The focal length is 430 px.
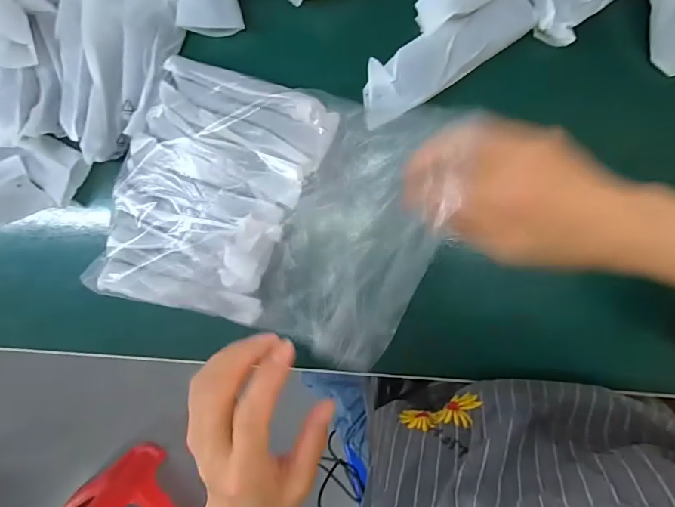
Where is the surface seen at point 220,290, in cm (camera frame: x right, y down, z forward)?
(-10.0, 3.0, 36.7)

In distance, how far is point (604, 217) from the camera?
0.797ft

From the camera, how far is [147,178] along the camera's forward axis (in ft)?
1.182

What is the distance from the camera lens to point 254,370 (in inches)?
9.80

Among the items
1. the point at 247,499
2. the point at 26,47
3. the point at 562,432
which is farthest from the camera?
the point at 26,47

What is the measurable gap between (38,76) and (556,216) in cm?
44.4

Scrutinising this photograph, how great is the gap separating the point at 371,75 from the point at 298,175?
109 mm

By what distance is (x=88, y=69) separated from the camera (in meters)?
0.356

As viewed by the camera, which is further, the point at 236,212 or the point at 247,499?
the point at 236,212

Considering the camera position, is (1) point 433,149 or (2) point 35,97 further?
(2) point 35,97

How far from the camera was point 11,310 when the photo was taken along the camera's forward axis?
1.505ft

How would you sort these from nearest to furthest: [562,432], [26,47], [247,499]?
[247,499] → [562,432] → [26,47]

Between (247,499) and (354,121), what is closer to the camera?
(247,499)

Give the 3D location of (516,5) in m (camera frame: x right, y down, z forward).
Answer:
(0.143, -0.198, 0.328)

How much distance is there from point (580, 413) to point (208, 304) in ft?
0.986

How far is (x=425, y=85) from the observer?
0.345m

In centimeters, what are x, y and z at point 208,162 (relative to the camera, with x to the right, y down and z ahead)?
(-10.7, -7.7, 34.8)

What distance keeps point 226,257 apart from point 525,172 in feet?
0.783

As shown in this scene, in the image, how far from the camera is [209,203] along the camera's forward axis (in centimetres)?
35.5

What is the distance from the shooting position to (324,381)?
1.693ft

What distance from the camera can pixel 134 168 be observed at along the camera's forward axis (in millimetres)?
366

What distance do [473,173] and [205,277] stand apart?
233 millimetres

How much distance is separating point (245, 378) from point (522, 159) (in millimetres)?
200
